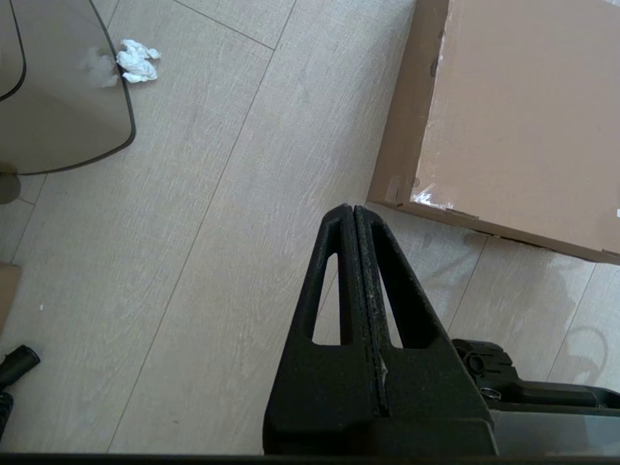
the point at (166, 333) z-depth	623 millimeters
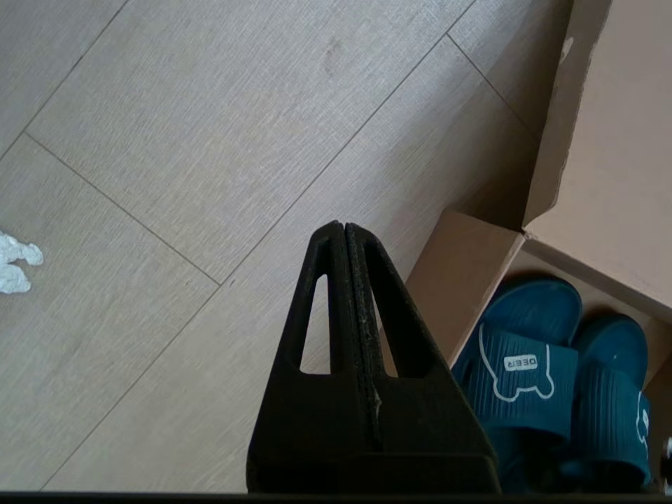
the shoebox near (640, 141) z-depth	319 millimeters
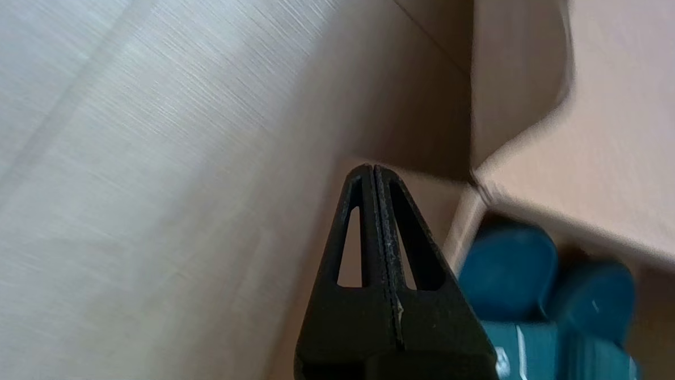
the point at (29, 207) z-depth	173 millimeters
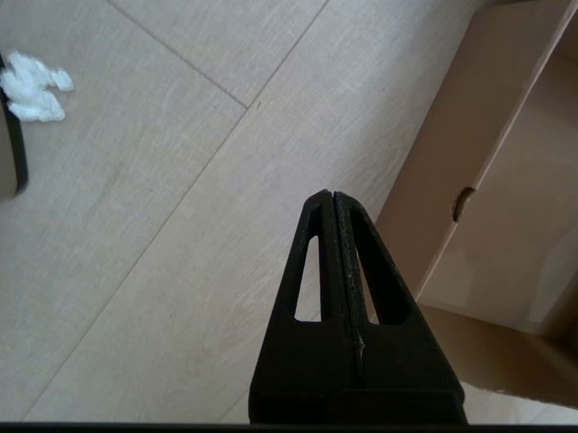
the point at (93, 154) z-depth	384 millimeters
